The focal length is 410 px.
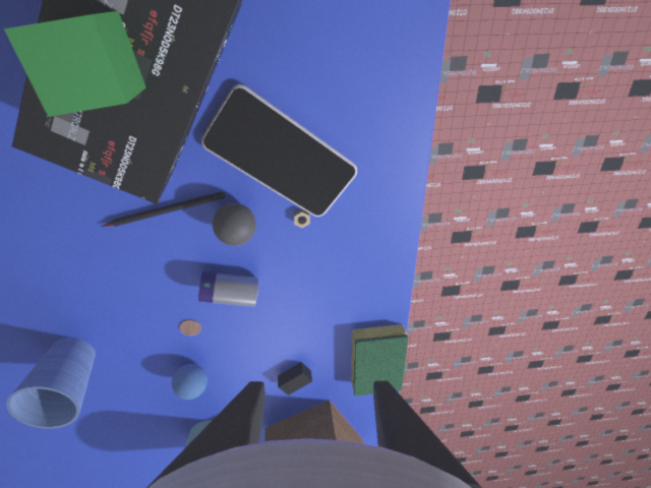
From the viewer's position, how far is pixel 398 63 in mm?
362

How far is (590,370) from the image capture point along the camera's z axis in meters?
2.228

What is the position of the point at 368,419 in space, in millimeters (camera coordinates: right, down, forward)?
(68, 275, 634)

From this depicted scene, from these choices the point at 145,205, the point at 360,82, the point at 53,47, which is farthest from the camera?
the point at 145,205

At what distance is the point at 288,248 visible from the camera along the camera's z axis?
17.71 inches

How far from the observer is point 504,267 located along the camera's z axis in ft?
5.759

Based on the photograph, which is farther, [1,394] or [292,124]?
[1,394]

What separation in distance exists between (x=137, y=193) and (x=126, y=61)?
0.336ft

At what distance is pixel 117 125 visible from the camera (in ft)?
0.954

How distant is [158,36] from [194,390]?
39.1cm

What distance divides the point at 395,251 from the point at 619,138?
1490mm

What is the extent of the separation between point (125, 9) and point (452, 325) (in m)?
1.876

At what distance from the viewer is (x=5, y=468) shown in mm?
586

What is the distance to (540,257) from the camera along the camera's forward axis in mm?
1751

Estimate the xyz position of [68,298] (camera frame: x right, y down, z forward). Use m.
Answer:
(-0.284, 0.060, 0.448)

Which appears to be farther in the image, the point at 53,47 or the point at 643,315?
the point at 643,315

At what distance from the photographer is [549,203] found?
1.609 meters
